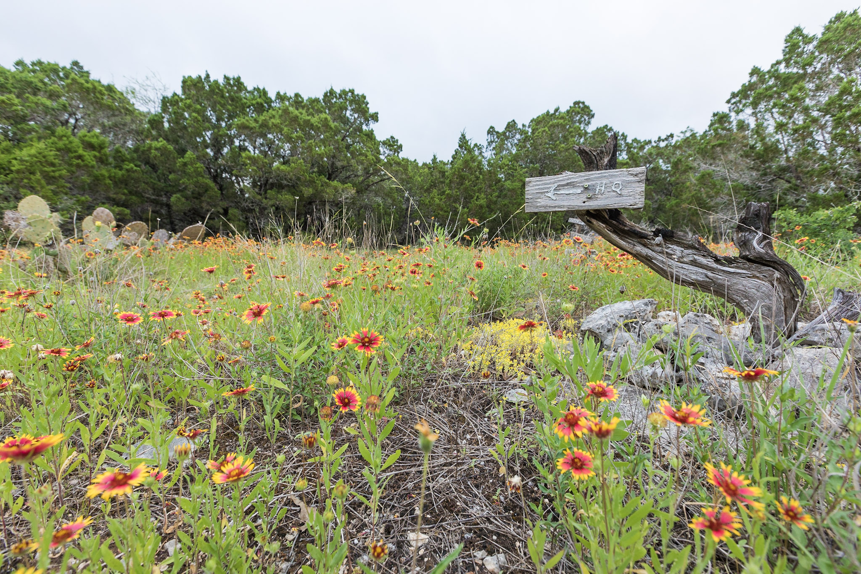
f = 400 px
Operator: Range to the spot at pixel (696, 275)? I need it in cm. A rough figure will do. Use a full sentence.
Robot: The distance between the lens and the spot at pixel (696, 275) is 158 cm.
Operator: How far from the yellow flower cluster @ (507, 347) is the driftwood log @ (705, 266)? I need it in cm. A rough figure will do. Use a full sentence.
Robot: The actual distance between the driftwood log @ (705, 266) and the yellow flower cluster @ (507, 347) is close to 88 cm.
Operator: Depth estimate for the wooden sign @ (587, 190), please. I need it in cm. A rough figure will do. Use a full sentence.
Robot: The wooden sign @ (587, 190) is at a depth of 164 cm.
